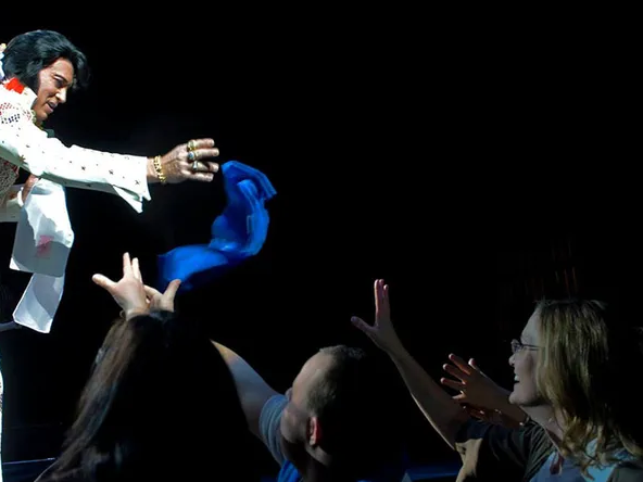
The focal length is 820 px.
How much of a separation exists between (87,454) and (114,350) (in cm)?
14

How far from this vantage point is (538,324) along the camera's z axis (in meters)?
1.76

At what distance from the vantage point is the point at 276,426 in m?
1.65

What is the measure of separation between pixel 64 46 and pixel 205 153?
2.00ft

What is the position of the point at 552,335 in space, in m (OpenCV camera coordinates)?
(0.46, 0.19, 1.70)

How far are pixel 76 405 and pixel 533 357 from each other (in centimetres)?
101

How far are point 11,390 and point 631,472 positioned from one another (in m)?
6.45

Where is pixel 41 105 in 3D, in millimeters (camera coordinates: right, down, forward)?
(-871, -423, 2494)

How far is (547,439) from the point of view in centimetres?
180

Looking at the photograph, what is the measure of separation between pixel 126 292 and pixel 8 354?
241 inches

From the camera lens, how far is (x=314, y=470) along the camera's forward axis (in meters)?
1.37

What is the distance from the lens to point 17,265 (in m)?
2.52

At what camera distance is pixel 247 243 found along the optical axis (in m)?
2.64

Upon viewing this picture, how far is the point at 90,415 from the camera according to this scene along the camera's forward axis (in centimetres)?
104

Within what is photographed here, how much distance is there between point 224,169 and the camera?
8.83 ft

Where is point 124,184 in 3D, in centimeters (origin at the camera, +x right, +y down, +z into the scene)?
(-57, -17, 233)

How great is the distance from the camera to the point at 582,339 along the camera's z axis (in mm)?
1664

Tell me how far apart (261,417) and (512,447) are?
57 centimetres
